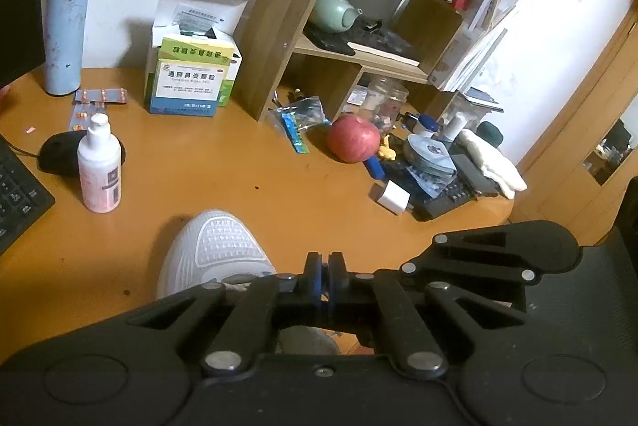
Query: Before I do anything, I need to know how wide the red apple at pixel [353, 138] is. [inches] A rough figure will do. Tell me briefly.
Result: Roughly 3 inches.
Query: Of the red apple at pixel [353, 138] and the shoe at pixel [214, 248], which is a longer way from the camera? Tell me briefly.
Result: That would be the red apple.
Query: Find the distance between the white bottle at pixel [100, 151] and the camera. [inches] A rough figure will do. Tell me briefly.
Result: 10 inches.
